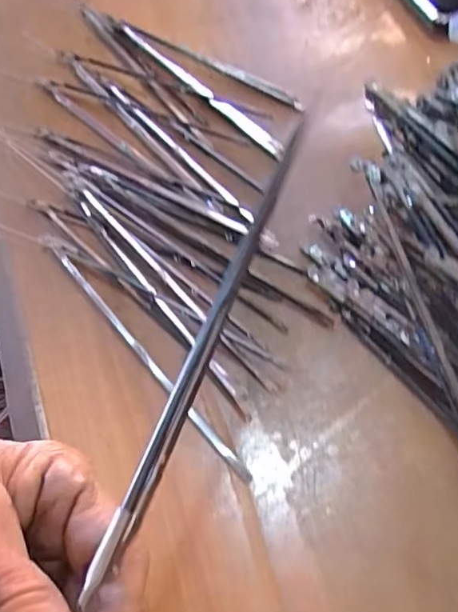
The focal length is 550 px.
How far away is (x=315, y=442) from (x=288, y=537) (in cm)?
5.0

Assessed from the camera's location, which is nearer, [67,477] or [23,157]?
[67,477]

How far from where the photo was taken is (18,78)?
43.0 centimetres

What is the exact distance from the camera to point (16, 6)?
18.78 inches

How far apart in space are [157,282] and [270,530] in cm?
15.3

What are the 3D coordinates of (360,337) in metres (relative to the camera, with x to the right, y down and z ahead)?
(0.074, 0.019, 0.308)

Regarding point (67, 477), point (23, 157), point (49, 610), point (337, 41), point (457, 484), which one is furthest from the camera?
point (337, 41)

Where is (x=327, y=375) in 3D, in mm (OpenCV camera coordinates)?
(54, 39, 297)

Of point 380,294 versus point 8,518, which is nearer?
point 8,518

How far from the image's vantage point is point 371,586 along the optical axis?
0.236 metres

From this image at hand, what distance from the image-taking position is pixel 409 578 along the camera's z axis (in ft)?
0.779

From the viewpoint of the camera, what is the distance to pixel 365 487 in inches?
10.28

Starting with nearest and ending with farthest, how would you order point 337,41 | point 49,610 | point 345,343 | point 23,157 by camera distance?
point 49,610 < point 345,343 < point 23,157 < point 337,41

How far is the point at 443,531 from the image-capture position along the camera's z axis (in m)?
0.247

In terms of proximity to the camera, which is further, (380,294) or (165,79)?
(165,79)

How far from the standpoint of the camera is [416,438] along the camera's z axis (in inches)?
10.72

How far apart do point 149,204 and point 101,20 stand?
18.1 centimetres

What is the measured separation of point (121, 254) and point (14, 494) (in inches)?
7.41

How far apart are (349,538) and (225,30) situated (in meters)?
0.403

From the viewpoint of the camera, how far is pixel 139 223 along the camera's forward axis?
35.1 cm

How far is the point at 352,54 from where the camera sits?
0.448 m

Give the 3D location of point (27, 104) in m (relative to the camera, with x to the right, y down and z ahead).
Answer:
(-0.141, -0.138, 0.416)

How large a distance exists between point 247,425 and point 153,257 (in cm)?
11.9
